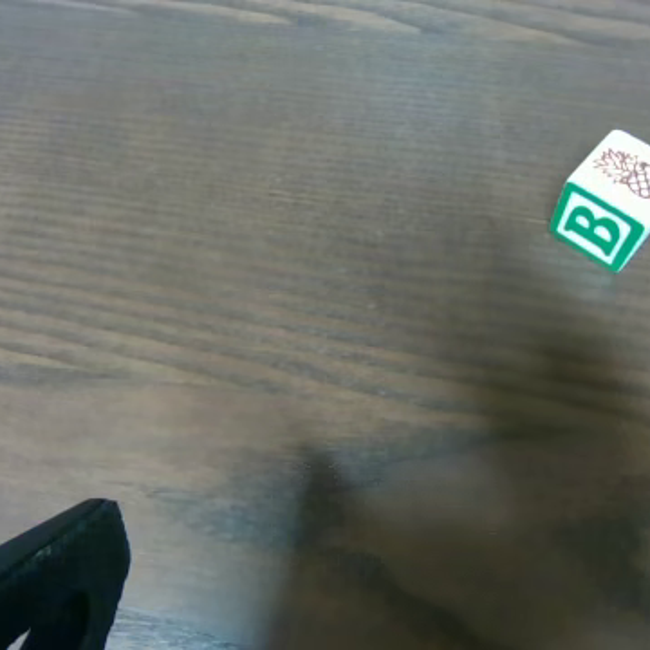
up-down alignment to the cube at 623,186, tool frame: Up 0.03 m.
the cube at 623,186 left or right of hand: Right.
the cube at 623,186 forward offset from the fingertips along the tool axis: 0.12 m.
